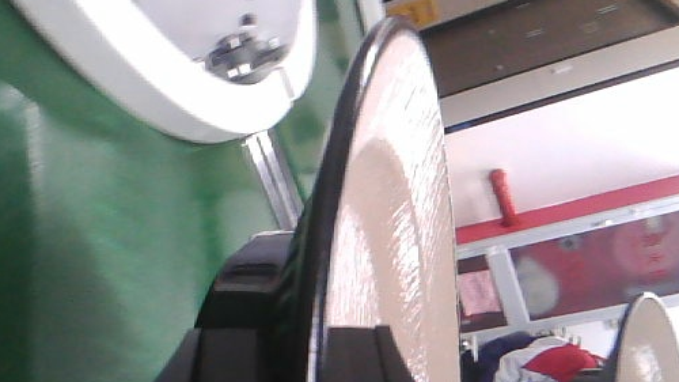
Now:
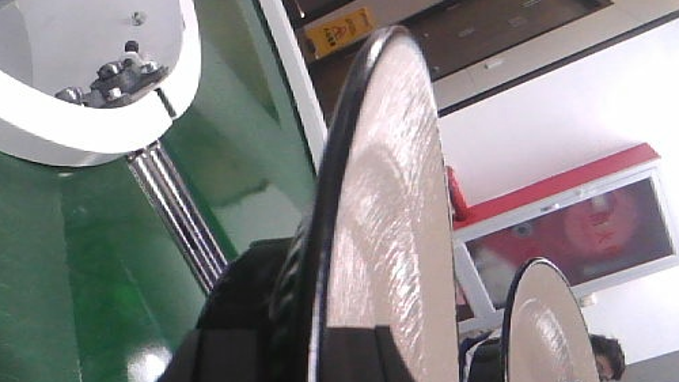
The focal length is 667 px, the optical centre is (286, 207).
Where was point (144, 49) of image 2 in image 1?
[261, 24]
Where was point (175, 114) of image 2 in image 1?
[293, 96]
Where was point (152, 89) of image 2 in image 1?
[275, 67]
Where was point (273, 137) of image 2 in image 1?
hidden
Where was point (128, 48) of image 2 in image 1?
[245, 21]
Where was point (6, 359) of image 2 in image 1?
[140, 338]
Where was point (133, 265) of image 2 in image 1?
hidden
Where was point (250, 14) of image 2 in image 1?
out of view
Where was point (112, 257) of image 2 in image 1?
[227, 239]
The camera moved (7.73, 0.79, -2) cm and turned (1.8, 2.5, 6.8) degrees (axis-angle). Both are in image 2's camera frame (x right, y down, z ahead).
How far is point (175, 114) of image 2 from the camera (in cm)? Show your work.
Match in image 1: (293, 96)
Lens distortion: small
With the camera's turn undone = (293, 96) rotated by (-1.8, -2.5, -6.8) degrees = (252, 119)
Shift in x = 252 - 175 = 77 px
Pixels from centre = 252 - 286 = -34 px
Depth = (focal length × move right - pixels from centre × move ahead) / shift = (667 × 7.73 - (-34) × (-2)) / 77 = (5155.91 - 68) / 77 = 5087.91 / 77 = 66.1 cm
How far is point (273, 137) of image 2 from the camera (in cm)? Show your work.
Match in image 1: hidden, so can't triangulate
Depth by eye ≈ 109.0 cm
